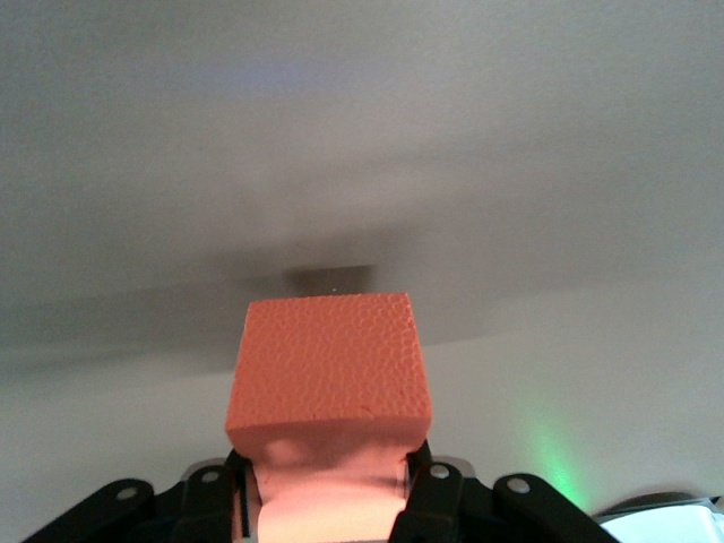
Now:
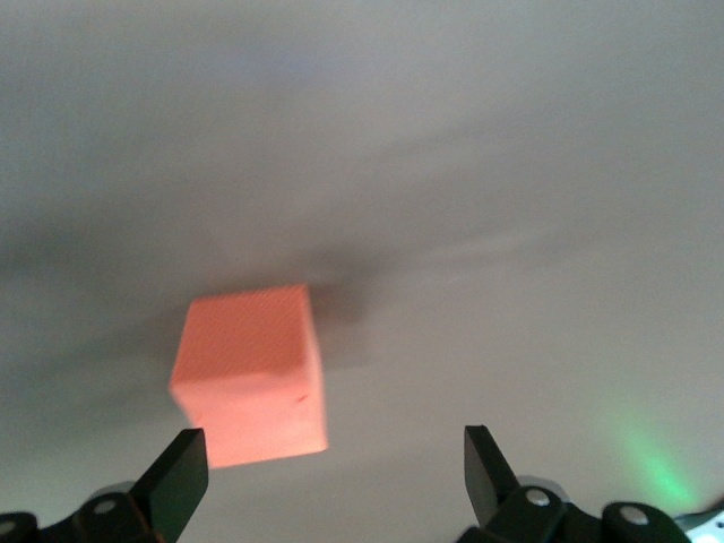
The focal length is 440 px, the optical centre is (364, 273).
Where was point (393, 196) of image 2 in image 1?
[239, 173]
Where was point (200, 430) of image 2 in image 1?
on the gripper
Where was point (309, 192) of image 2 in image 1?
[117, 153]
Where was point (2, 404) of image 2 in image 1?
out of view
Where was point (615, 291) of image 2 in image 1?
[521, 316]
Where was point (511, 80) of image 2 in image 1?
[405, 37]
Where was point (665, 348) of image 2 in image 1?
[569, 377]
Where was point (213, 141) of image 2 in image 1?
out of view
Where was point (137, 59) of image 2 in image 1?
out of view
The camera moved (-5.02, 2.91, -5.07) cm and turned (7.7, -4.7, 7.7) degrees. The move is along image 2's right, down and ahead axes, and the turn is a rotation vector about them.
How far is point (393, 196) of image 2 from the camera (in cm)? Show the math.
In image 1: (239, 173)
Lens distortion: small
With the camera's turn undone = (239, 173) rotated by (-7.7, 4.7, -7.7) degrees = (271, 249)
Parallax in x = 271 - 393 = -122 px
Pixels from centre = 271 - 364 = -93 px
Depth = (focal length * move right - pixels from centre * move ahead) / parallax = (440 * (-5.02) - (-93) * (-5.07)) / (-122) = (-2208.8 - 471.51) / (-122) = -2680.31 / (-122) = 22.0 cm
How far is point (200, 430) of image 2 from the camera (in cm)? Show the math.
In image 1: it moves with the camera, so can't triangulate
Depth ~ 14.5 cm
